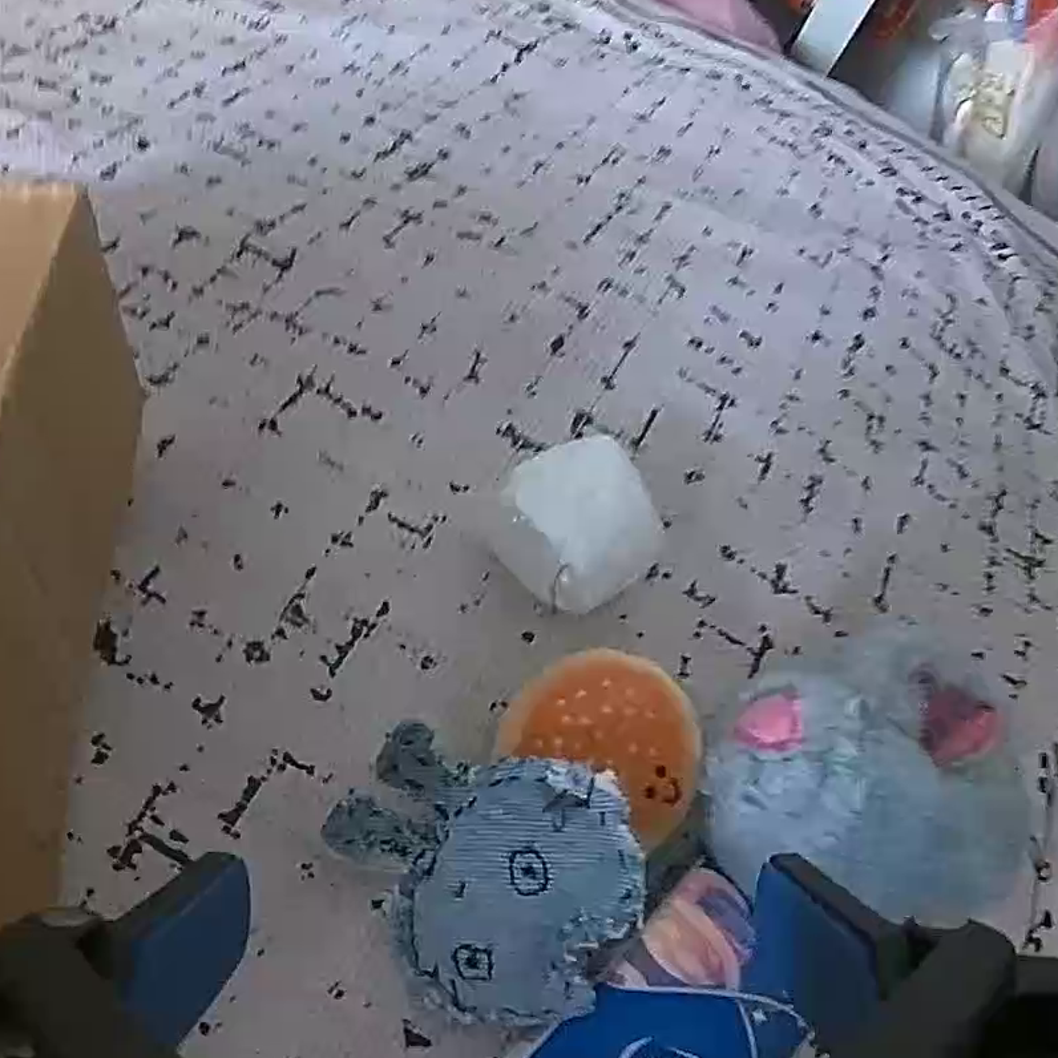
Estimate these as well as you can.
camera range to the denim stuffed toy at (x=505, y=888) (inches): 7.6
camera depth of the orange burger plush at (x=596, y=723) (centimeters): 22.3
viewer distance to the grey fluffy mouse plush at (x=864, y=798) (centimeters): 20.0
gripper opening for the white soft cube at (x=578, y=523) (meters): 0.045
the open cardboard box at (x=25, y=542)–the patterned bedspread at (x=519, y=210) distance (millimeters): 269
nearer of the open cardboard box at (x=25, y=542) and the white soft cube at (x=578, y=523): open cardboard box
